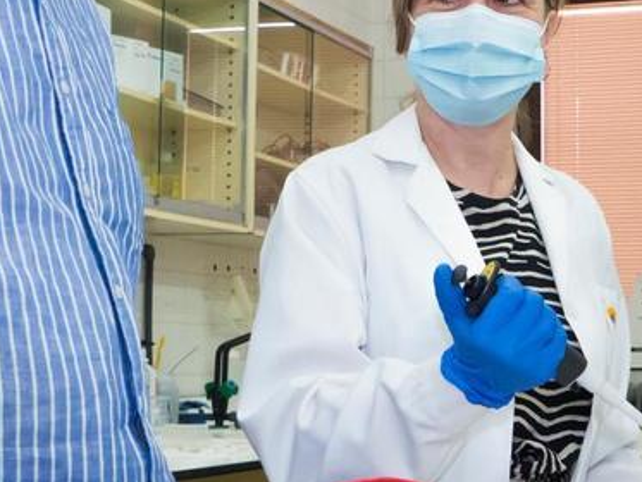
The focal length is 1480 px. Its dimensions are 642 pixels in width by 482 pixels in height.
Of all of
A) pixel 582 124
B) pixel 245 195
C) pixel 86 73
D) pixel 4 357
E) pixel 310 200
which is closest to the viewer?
pixel 4 357

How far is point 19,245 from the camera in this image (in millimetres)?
1117

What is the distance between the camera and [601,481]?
64.5 inches

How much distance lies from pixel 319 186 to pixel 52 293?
1.67 ft

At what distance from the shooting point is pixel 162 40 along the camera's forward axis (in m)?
3.93

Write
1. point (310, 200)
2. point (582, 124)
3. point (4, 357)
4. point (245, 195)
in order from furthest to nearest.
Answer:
point (582, 124) → point (245, 195) → point (310, 200) → point (4, 357)

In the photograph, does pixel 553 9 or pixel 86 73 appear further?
pixel 553 9

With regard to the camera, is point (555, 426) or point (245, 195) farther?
point (245, 195)

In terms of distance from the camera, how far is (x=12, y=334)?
42.9 inches

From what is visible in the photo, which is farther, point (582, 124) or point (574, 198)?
point (582, 124)

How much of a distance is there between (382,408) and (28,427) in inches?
15.1

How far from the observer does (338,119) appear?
16.3 ft

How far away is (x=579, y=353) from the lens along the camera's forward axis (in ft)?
4.59

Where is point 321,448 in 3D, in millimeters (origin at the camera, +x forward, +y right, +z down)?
(1430, 1, 197)

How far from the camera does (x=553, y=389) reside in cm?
161

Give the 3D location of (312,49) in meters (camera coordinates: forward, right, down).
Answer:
(4.75, -0.03, -0.62)

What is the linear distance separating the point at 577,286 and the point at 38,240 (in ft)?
2.49

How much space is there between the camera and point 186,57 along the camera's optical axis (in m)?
4.04

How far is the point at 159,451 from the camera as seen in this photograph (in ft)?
4.14

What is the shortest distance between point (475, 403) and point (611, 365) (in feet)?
1.51

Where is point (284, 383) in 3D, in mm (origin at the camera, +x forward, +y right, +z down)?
(1469, -34, 138)

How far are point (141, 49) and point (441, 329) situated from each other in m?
2.35

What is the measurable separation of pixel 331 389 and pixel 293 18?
128 inches
